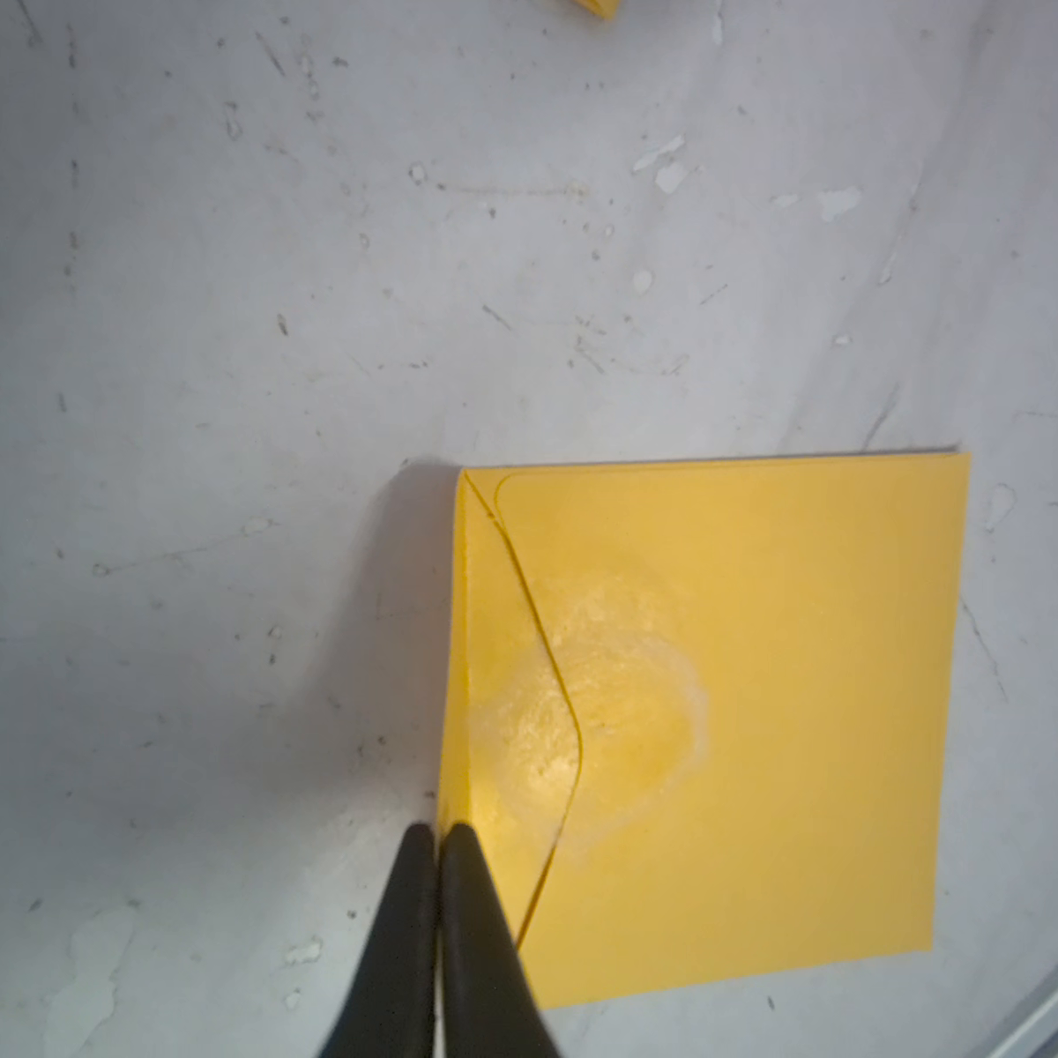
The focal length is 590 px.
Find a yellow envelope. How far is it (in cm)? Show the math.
Position in the image: (704, 629)
Edges: (698, 463), (714, 979)
Size in the image = √((714 - 698)² + (979 - 463)²) = 516 px
Real size ≈ 10.9 cm
Distance from the camera = focal length × real size / size in the image = 590 × 10.9 / 516 = 12.5 cm
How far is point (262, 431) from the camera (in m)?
0.106
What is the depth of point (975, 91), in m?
0.120
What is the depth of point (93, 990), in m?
0.114
